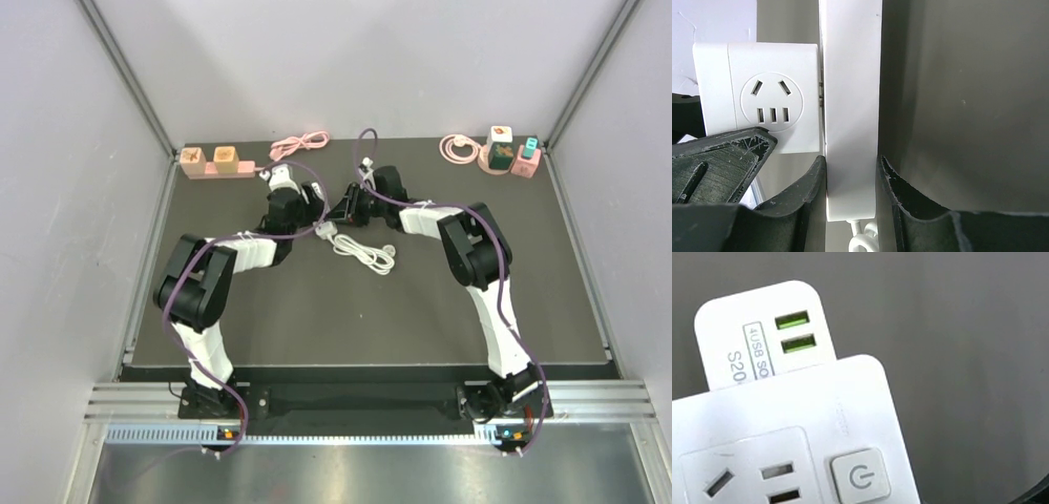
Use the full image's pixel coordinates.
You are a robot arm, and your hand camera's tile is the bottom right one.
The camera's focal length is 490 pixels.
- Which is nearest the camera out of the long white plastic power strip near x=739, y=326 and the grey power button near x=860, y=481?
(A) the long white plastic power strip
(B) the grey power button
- (B) the grey power button
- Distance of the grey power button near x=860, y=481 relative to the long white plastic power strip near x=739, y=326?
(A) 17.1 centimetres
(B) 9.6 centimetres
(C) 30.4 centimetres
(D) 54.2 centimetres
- (B) 9.6 centimetres
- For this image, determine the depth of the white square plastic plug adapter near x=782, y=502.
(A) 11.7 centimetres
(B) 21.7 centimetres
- (A) 11.7 centimetres
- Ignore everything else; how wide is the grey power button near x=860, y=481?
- 1.3 centimetres
